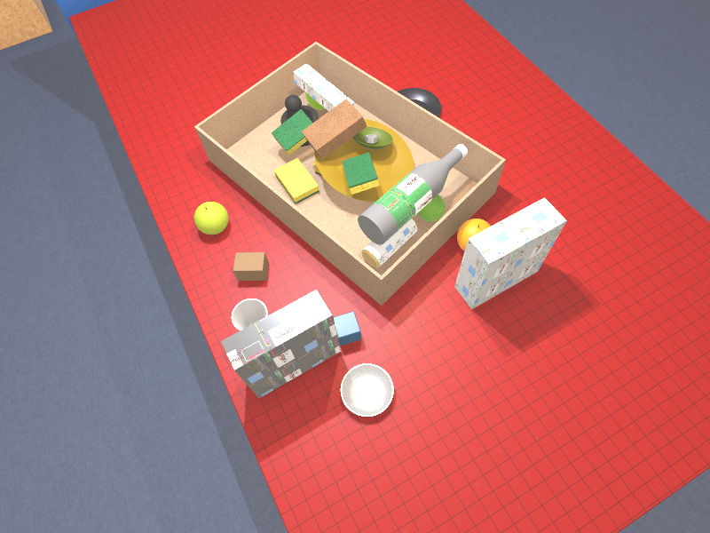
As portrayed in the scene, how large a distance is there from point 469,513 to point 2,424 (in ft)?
5.306

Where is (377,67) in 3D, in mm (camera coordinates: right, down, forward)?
(64, -565, 1416)

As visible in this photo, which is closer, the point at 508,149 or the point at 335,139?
the point at 335,139

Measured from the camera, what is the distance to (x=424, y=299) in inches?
41.84

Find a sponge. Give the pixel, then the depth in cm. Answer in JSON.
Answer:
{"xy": [296, 180], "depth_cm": 119.7}

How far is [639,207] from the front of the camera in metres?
1.149

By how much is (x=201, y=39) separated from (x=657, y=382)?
1497 mm

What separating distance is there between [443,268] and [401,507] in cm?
48.7

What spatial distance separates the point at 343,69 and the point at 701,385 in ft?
3.496

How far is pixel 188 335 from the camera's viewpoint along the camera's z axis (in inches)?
71.00

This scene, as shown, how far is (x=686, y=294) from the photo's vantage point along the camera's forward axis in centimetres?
104.0

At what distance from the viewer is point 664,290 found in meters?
1.046

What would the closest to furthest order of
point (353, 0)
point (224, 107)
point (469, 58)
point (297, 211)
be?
point (297, 211) → point (224, 107) → point (469, 58) → point (353, 0)

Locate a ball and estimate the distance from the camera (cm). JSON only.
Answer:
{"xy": [293, 103], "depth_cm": 124.2}

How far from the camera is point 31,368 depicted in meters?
1.772

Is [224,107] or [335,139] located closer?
[335,139]

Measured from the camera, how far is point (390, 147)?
123.1cm

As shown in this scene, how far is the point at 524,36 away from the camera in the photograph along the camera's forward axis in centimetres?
249.1

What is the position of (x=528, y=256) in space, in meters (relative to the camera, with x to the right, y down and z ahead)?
(0.334, -0.020, 0.957)

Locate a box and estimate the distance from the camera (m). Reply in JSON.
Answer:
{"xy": [283, 344], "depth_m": 0.837}
